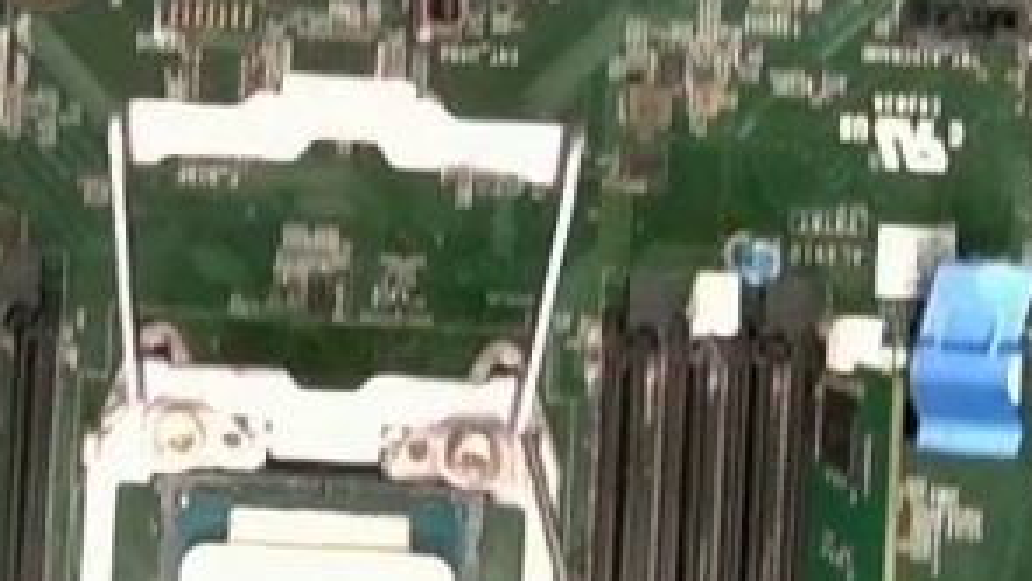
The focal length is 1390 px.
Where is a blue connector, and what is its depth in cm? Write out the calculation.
Location: (970, 344)
Opposite edges: (960, 456), (982, 265)
Apparent span = √((982 - 960)² + (456 - 265)²) = 192 px
True span ≈ 3.0 cm
Distance = focal length · true span / apparent span = 1390 · 3.0 / 192 = 21.7 cm
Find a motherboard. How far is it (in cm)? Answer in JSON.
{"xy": [823, 288], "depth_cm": 22.4}
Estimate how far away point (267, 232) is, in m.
0.225
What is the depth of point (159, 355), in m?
0.223
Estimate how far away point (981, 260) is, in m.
0.224
